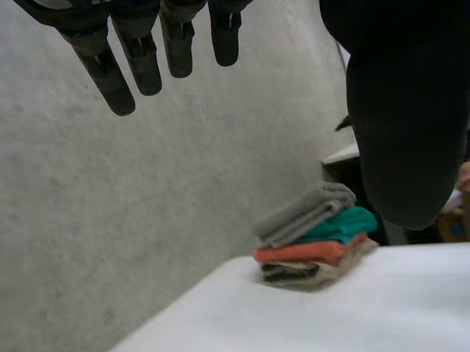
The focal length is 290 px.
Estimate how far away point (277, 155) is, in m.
1.392
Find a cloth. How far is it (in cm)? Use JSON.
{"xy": [324, 201], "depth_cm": 59.3}
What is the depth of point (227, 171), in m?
1.093
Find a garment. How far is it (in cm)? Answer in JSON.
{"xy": [355, 220], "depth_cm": 61.5}
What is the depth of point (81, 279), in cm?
64.2
